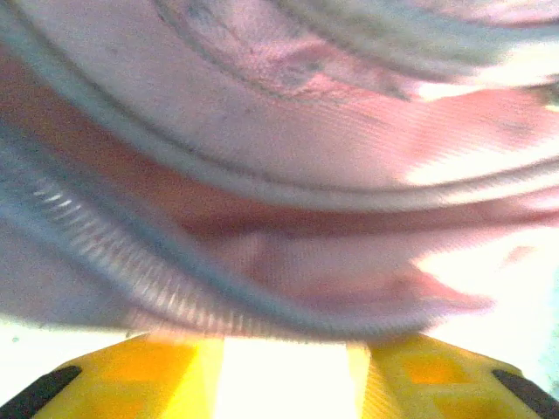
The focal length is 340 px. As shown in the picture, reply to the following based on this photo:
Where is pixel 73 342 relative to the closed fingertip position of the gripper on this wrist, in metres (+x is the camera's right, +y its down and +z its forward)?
(-0.068, 0.009, 0.016)

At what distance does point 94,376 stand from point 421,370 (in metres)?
0.064

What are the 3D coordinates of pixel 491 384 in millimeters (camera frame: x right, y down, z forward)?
(36, 30, 57)

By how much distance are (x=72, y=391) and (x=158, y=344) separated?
0.018 meters

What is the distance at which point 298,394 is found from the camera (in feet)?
0.505

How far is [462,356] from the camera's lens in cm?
6.7

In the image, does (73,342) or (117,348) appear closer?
(117,348)

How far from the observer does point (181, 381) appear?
0.060m

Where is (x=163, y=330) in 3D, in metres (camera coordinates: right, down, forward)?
(-0.027, 0.028, 0.079)

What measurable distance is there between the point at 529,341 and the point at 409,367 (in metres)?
0.226

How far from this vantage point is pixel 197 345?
7.3 centimetres

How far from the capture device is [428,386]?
5.8 centimetres

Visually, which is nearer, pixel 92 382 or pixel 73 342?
pixel 92 382

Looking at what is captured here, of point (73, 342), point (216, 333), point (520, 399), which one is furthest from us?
point (73, 342)

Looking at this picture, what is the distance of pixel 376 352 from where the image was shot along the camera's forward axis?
2.73 inches

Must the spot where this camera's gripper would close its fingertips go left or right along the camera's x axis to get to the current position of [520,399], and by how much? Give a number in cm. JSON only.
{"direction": "right", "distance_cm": 3.7}

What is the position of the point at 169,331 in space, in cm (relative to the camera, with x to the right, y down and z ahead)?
(-2.6, 2.9, 7.9)

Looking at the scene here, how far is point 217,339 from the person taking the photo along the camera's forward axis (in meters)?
0.086

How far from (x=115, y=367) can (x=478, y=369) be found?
2.70 inches

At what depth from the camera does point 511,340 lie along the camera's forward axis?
22.0 centimetres

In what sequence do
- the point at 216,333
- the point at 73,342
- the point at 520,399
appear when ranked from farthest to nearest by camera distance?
the point at 73,342 → the point at 216,333 → the point at 520,399

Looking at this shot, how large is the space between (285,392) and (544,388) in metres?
0.220

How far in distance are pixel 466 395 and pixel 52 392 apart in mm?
69

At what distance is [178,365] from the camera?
0.211 feet

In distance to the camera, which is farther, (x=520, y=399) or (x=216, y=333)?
(x=216, y=333)

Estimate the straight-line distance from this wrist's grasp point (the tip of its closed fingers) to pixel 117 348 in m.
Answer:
0.042
